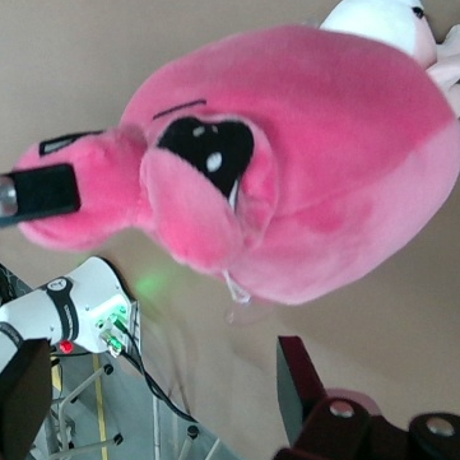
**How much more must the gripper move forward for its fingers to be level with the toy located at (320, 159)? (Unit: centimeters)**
5.1 centimeters

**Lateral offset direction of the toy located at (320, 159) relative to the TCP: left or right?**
right

